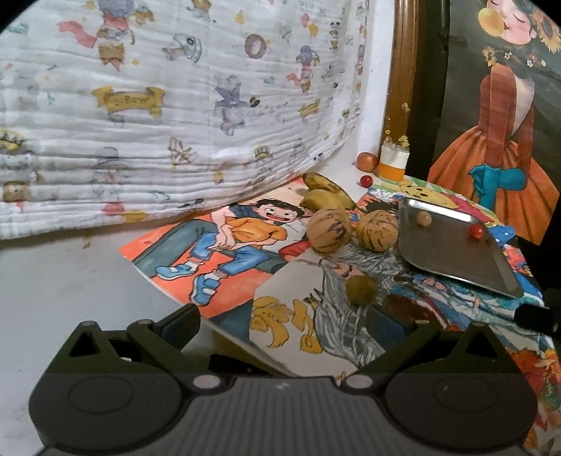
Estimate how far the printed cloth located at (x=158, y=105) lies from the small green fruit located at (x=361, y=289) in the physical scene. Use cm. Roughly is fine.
26 cm
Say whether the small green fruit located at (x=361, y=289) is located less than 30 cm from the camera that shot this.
yep
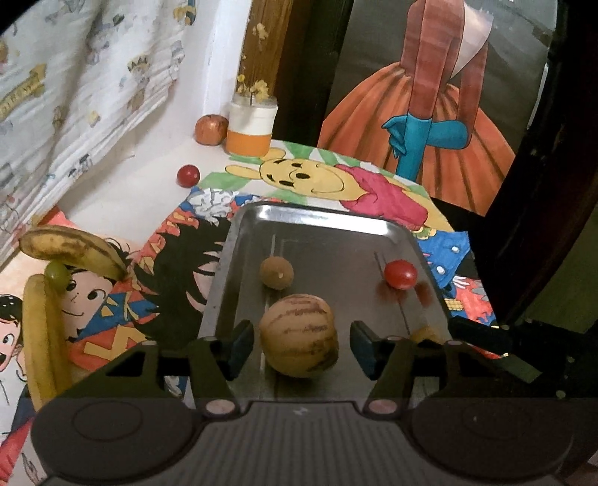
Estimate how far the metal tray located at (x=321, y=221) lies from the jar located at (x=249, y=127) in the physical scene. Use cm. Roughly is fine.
23 cm
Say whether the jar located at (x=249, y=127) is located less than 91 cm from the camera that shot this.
yep
